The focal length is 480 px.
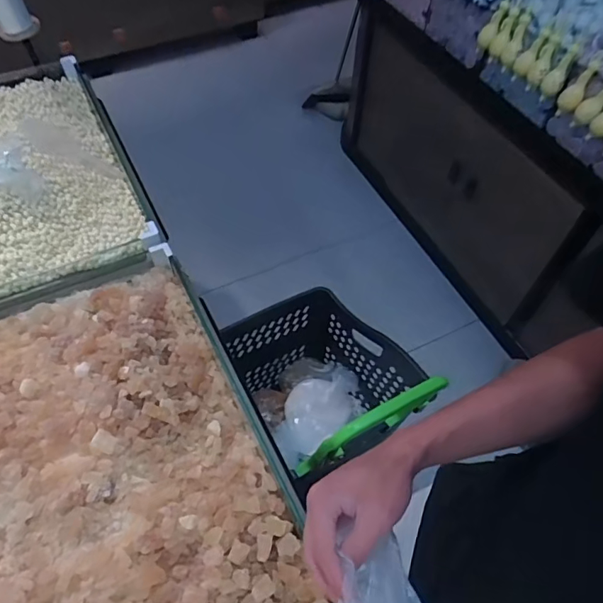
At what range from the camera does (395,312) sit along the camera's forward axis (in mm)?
1843

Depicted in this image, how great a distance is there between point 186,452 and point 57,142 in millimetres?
852

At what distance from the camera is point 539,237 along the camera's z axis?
1.445 m

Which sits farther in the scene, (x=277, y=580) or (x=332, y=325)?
(x=332, y=325)

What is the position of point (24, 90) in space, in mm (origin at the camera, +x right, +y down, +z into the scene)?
(-746, -556, 1302)

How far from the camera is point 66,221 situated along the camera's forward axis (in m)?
1.018

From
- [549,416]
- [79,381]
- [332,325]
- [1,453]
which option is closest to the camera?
[549,416]

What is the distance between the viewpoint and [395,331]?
1.811 meters

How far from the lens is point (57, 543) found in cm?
63.0

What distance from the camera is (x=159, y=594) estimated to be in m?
0.614

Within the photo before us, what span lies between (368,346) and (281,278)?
81.1 centimetres

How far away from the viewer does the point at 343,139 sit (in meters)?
2.681

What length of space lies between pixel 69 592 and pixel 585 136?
4.724 ft

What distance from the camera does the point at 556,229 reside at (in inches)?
55.26

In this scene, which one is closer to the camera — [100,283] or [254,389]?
[100,283]

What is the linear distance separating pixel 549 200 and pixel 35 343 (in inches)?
50.54

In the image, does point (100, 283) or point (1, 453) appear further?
point (100, 283)

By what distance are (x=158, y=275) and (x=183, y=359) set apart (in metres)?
0.199

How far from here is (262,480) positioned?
72.5 centimetres

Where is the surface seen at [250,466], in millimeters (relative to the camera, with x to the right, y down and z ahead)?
(-85, 271, 753)

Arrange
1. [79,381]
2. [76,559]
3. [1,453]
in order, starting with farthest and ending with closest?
[79,381] → [1,453] → [76,559]

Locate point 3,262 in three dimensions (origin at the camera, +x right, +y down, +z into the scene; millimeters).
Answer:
(-590, -71, 927)

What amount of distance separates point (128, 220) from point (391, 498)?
869 millimetres
